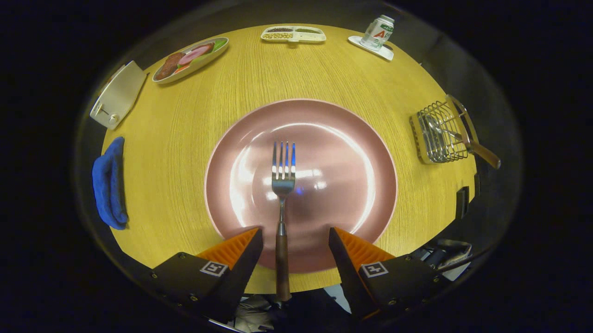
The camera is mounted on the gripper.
A string stretched from the pink plate at (352, 152) to pixel (192, 174) would measure 19.6 cm.
The distance from pixel (260, 134) to pixel (280, 75) is 13.3 cm.
The image puts the pink plate at (352, 152) at a depth of 17.0 cm.
In this image, the depth of pixel (317, 66) is roughly 20.3 cm.
In the comparison between pixel (359, 256) and pixel (280, 75), the closer to the camera is pixel (359, 256).
Between pixel (260, 134) and pixel (226, 69), the one that comes first in depth is pixel (260, 134).
Pixel (192, 174) lies at roughly 15.3 cm from the camera.
A straight line from pixel (359, 256) to pixel (226, 69) would be 34.3 cm long.
